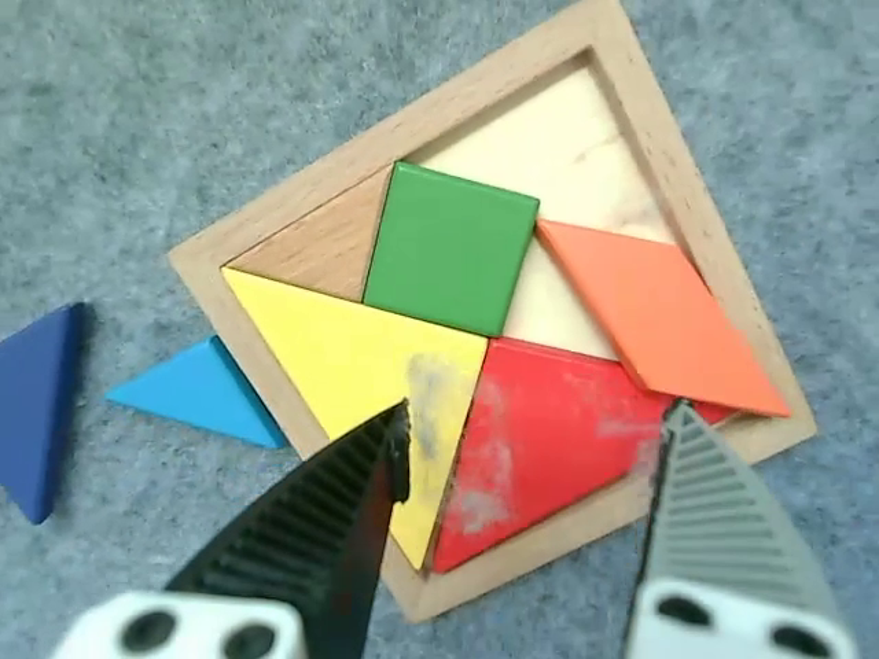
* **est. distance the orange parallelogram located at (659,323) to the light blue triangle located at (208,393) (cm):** 12
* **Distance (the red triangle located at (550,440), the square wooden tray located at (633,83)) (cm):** 9
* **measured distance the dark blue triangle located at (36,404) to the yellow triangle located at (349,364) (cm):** 8
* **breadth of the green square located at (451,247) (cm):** 3
